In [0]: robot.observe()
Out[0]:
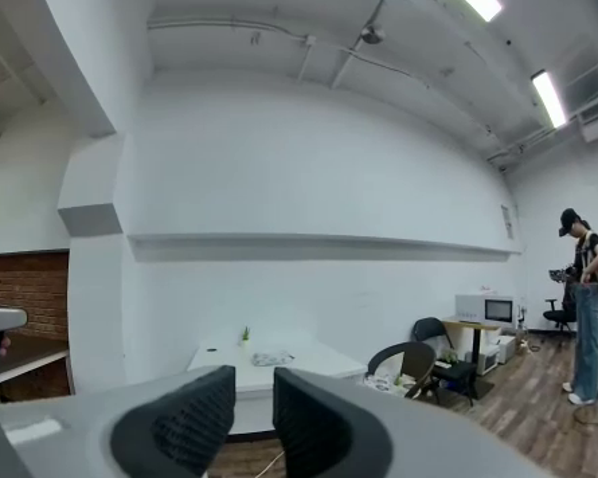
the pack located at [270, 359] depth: 0.87 m
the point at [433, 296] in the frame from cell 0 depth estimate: 1.89 m
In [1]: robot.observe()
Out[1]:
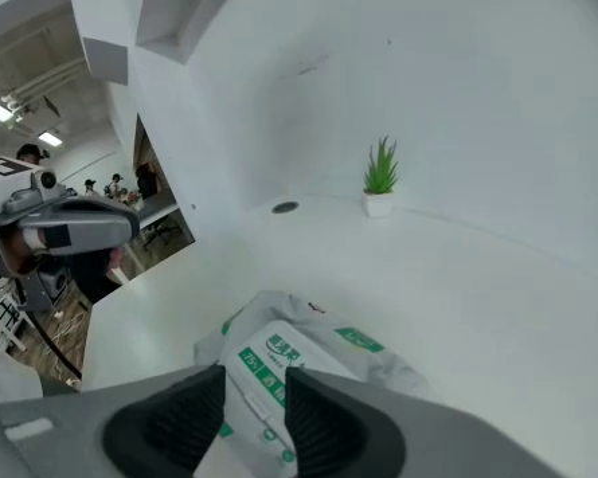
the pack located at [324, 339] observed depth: 0.15 m
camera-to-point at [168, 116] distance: 0.67 m
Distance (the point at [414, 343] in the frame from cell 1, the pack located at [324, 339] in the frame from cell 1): 0.10 m
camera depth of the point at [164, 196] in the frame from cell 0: 1.11 m
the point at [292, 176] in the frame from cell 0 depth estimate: 1.45 m
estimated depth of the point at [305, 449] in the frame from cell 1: 0.07 m
